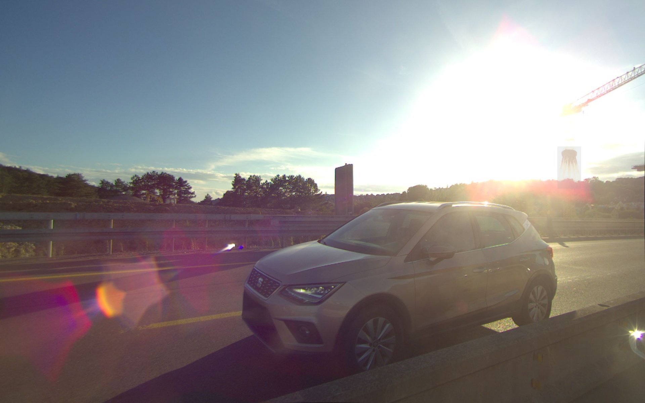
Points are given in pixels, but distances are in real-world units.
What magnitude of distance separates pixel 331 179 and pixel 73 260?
923cm

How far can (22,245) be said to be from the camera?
1171 centimetres

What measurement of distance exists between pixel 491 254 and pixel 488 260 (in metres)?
0.14

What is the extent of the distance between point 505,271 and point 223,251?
780 cm

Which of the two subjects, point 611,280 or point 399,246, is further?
point 611,280

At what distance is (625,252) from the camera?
11.3 metres

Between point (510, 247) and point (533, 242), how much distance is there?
509mm

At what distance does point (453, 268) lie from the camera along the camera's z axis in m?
3.30

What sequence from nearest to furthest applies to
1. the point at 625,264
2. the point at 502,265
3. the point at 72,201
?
the point at 502,265, the point at 625,264, the point at 72,201

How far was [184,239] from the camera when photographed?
15912 millimetres

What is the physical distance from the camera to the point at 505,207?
4.19 m

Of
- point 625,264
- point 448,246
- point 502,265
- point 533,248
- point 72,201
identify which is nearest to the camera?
point 448,246

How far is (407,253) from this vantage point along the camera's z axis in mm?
3381

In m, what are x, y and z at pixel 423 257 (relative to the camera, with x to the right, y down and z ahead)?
(0.97, 0.51, 3.28)

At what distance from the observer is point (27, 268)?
699 cm

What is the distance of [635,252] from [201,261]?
14116 millimetres

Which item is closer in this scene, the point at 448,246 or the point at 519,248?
the point at 448,246

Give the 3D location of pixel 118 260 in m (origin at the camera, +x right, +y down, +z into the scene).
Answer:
(-4.91, 1.30, 7.84)

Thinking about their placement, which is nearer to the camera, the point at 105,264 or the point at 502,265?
the point at 502,265

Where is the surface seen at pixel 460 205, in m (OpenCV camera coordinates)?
(1.69, 0.01, 4.13)

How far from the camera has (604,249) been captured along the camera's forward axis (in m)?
11.9

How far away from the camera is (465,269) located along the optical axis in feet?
11.1

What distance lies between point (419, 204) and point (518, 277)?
1.51 metres
